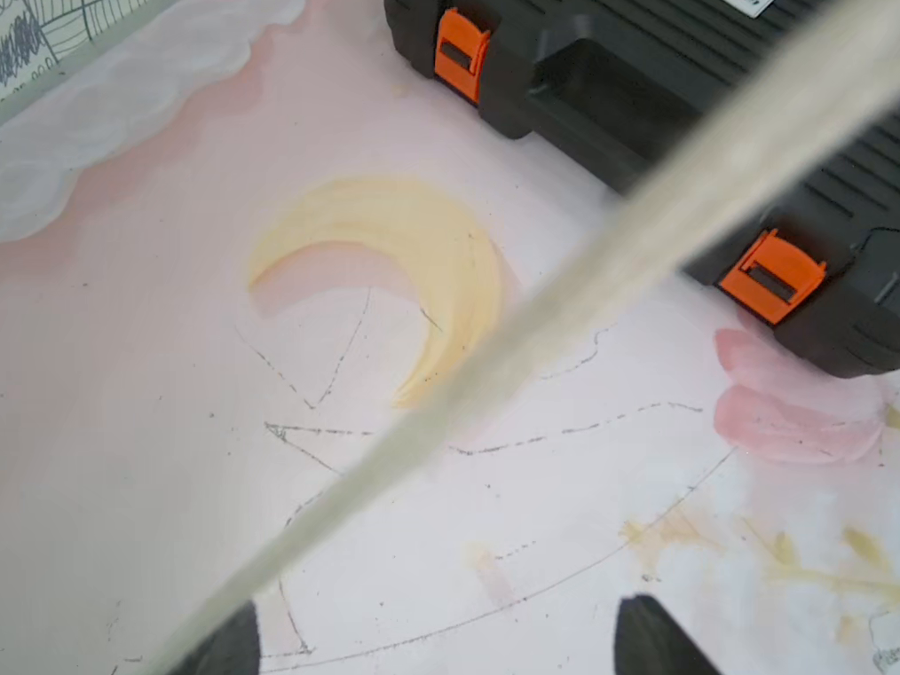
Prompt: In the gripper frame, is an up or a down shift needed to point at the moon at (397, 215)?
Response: down

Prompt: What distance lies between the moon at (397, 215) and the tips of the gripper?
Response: about 301 millimeters

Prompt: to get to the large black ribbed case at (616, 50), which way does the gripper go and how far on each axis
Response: 108 millimeters to the right, 48 millimeters up and 320 millimeters forward

